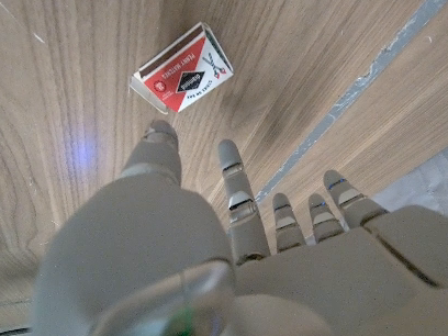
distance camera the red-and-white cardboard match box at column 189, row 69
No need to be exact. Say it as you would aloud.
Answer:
seventeen centimetres
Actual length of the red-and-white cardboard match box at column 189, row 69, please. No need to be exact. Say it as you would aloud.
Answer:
seven centimetres
